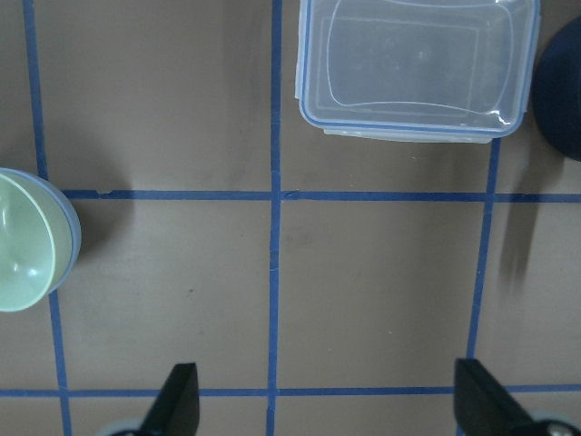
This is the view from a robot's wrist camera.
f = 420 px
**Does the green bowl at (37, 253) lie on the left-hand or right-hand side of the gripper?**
Left

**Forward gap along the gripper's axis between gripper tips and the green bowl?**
Roughly 28.6 centimetres

